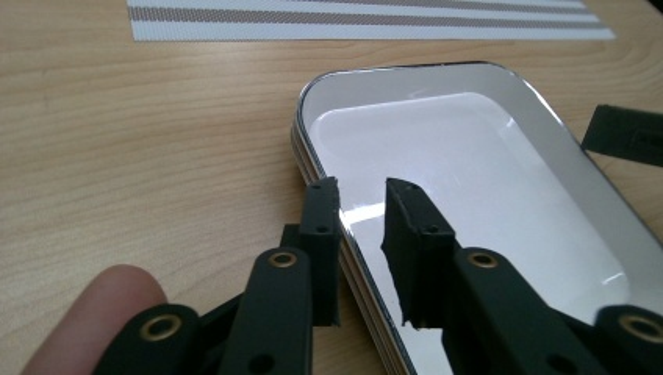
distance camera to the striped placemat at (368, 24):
23.5cm.
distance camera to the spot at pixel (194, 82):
16.7cm.
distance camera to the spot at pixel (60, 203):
12.3cm.
